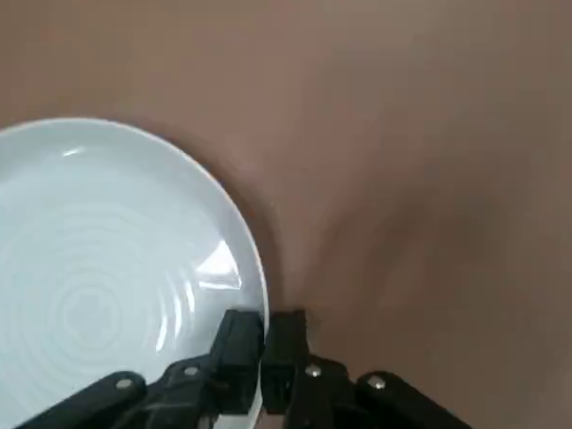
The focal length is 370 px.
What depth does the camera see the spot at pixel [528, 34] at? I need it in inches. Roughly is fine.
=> about 6 inches
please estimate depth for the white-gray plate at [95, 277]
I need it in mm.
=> about 168 millimeters
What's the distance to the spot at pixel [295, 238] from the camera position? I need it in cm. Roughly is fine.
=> about 17 centimeters
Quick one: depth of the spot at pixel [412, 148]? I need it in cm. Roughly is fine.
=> about 16 centimeters
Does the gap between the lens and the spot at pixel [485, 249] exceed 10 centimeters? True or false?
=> true
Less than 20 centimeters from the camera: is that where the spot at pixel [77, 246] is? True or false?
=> true
